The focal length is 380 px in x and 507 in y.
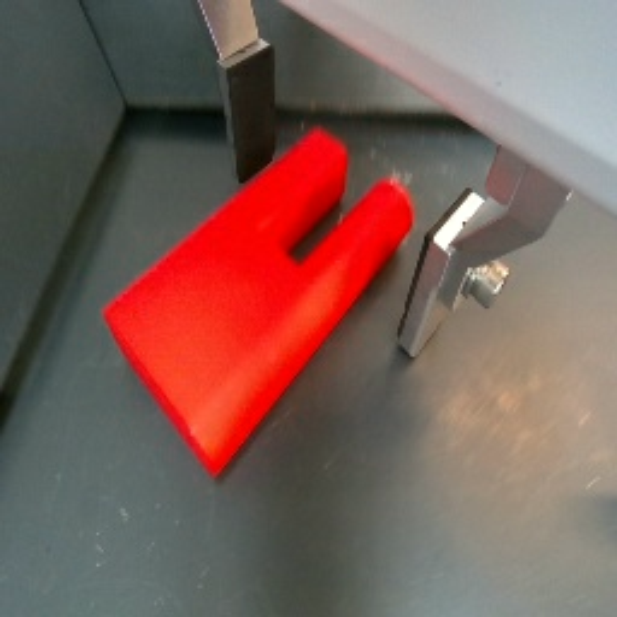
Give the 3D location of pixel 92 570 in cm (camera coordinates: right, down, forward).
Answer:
(-5.4, 5.1, 9.8)

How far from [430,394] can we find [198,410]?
0.074 m

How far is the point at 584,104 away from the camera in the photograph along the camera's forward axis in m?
0.054

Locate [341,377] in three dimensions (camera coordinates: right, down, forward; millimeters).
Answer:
(13, 17, 127)

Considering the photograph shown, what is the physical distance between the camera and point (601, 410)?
123mm

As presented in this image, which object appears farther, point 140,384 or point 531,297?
point 531,297

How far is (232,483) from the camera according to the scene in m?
0.109

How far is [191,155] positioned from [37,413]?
0.108 metres

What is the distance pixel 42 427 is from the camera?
11.6cm

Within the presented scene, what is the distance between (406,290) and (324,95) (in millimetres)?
87

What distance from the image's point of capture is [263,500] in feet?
0.352

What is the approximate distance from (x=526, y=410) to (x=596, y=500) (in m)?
0.025

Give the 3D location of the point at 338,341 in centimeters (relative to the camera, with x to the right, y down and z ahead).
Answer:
(1.3, 0.8, 13.4)

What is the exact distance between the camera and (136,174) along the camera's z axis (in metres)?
0.174

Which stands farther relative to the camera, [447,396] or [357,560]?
[447,396]

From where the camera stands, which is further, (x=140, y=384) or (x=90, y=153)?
(x=90, y=153)

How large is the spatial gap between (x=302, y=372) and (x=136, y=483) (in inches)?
2.21

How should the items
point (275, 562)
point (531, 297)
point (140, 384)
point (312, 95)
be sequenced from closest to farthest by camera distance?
point (275, 562) → point (140, 384) → point (531, 297) → point (312, 95)

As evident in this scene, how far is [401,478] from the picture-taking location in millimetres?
111

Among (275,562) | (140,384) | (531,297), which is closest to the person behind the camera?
(275,562)

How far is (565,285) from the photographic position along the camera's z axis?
0.148 meters

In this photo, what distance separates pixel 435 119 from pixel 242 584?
178mm

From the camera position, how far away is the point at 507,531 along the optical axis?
0.105 m
